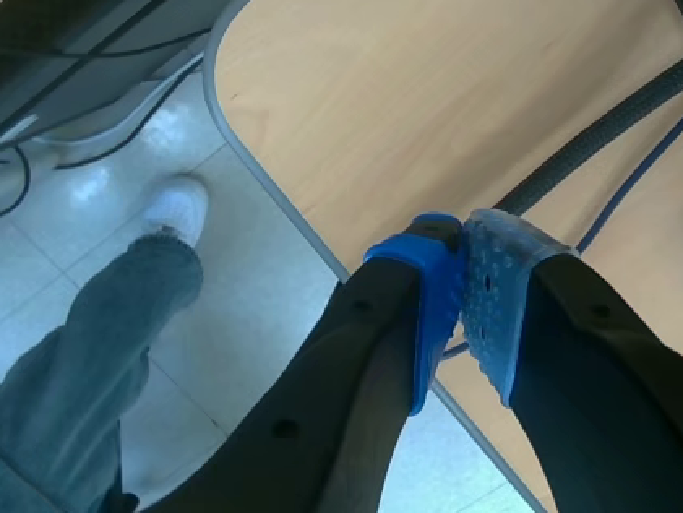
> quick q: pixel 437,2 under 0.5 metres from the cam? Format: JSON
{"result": true}
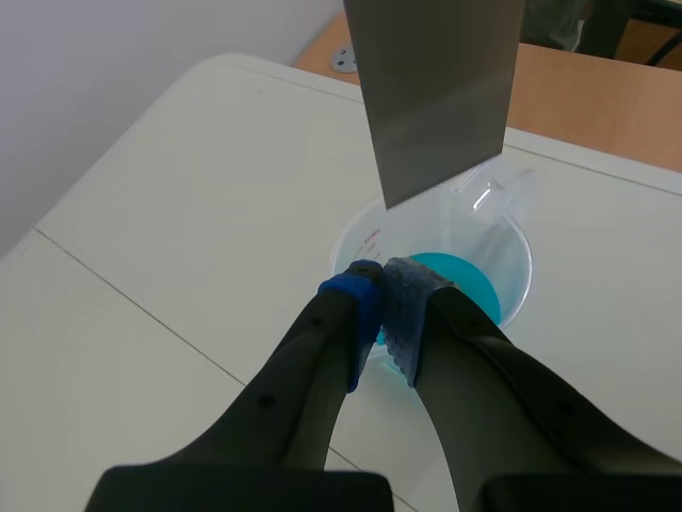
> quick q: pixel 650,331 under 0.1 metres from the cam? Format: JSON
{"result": false}
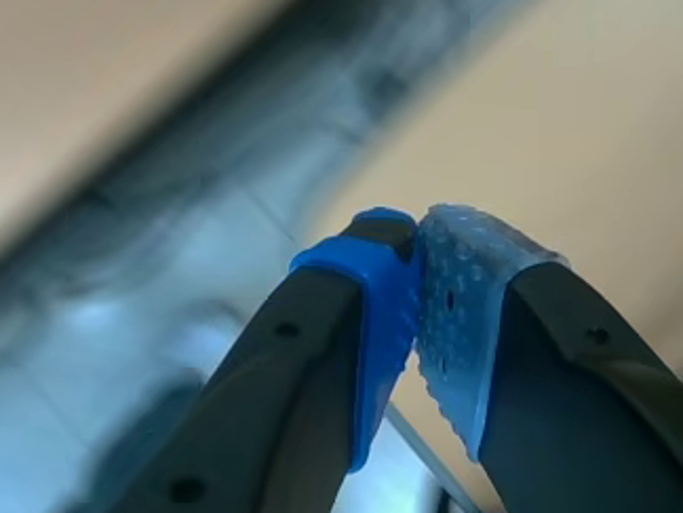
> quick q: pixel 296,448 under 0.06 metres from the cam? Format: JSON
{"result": false}
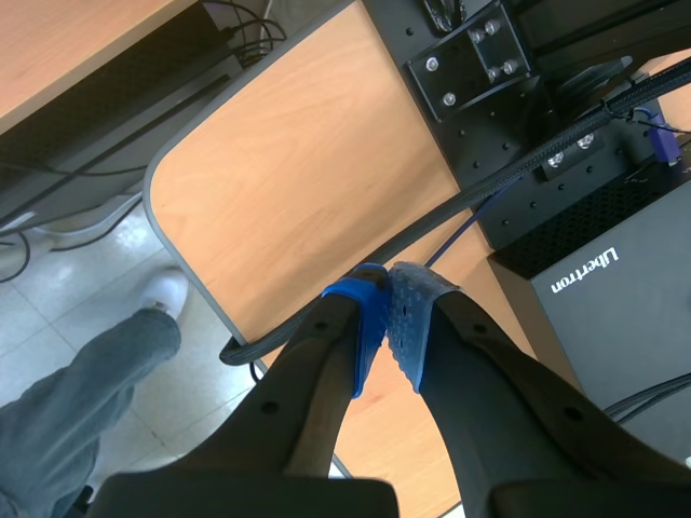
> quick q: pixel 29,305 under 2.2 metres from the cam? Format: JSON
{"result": true}
